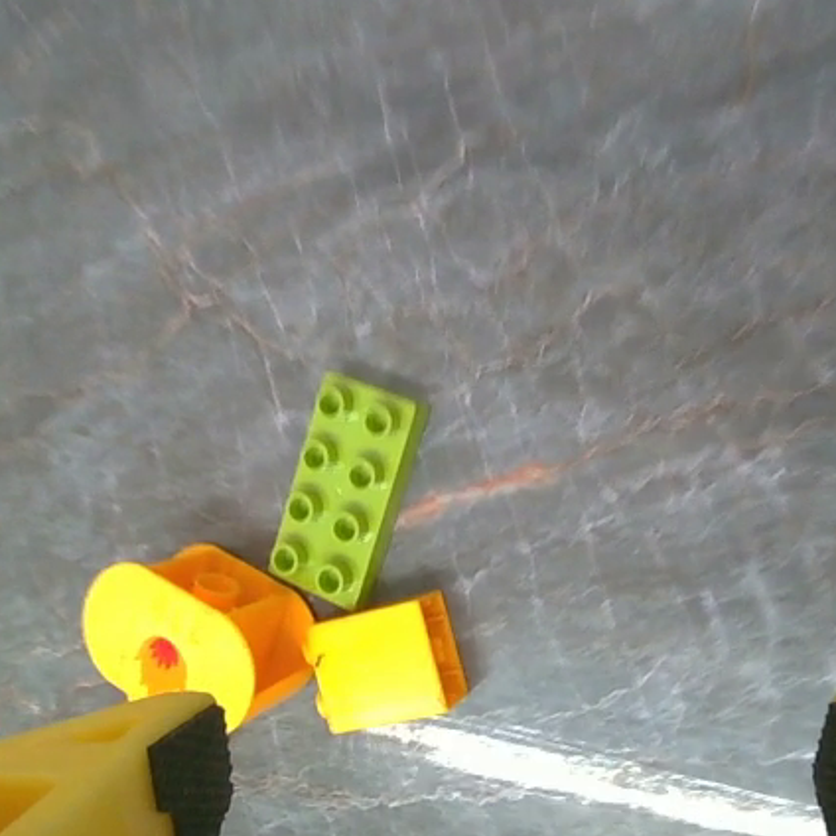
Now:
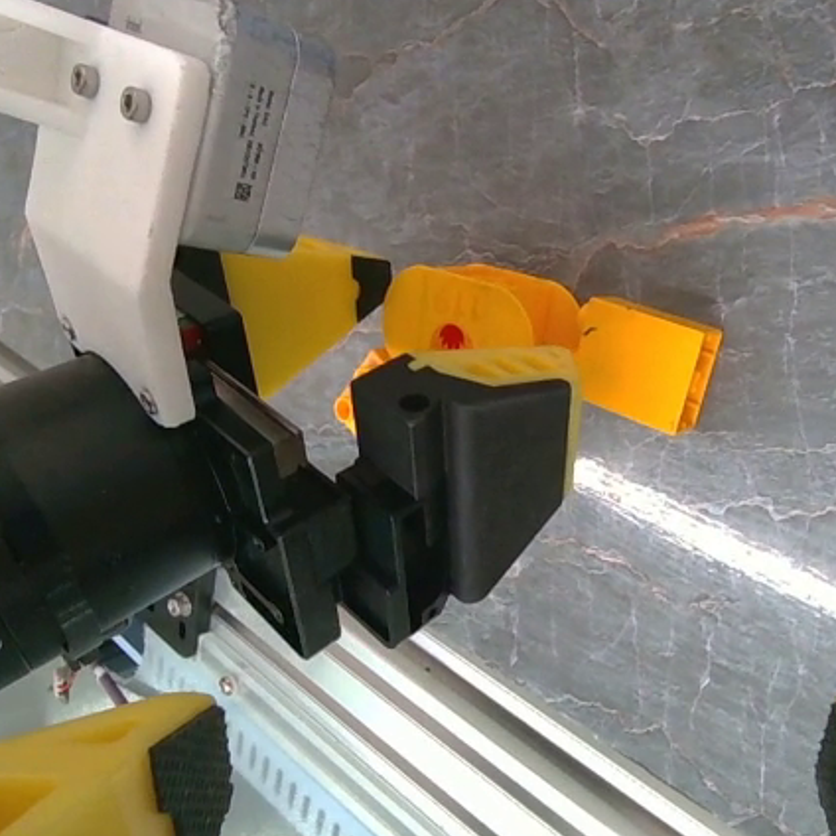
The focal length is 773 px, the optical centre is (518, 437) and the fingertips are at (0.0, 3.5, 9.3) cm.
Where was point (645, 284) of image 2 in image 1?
[384, 575]
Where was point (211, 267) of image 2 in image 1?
out of view
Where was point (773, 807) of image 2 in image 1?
out of view
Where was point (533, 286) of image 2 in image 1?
[262, 592]
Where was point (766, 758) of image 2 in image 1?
out of view
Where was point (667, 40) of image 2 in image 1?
[351, 343]
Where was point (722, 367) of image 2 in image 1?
[479, 642]
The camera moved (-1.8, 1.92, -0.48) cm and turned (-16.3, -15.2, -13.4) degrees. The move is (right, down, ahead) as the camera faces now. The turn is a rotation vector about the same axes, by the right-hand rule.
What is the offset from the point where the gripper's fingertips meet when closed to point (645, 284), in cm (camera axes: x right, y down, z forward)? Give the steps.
Match in image 1: (384, 575)
Lens distortion: small
Without the rotation = (384, 575) rotated by (16.3, 15.2, 13.4) degrees = (588, 343)
Disparity in y = 343 − 284 = 59 px
Pixels from centre = 343 − 437 = -94 px
Depth = (focal length × move down − pixels from centre × move ahead) ÷ disparity = (773 × 1.92 − (-94) × (-0.48)) ÷ 59 = (1484.16 − 45.12) ÷ 59 = 1439.04 ÷ 59 = 24.4 cm
Right of the camera = (x − centre x) × depth ÷ focal length = (645 − 518) × 24.4 ÷ 773 = 4.0 cm
Down from the camera = (y − centre y) × depth ÷ focal length = (284 − 437) × 24.4 ÷ 773 = -4.8 cm
From the fingertips = (right, down, depth) − fingertips = (4.0, -4.8, 24.4) − (0.0, 3.5, 9.3) = (4.0, -8.3, 15.1) cm
Between the fingers? no
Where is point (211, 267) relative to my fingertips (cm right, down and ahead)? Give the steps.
Match in image 1: out of view, so can't triangulate
Depth ≈ 20.9 cm
Right of the camera = (x − centre x) × depth ÷ focal length = (211 − 518) × 20.9 ÷ 773 = -8.3 cm
Down from the camera = (y − centre y) × depth ÷ focal length = (267 − 437) × 20.9 ÷ 773 = -4.6 cm
From the fingertips = (right, down, depth) − fingertips = (-8.3, -4.6, 20.9) − (0.0, 3.5, 9.3) = (-8.3, -8.1, 11.6) cm
Between the fingers? no
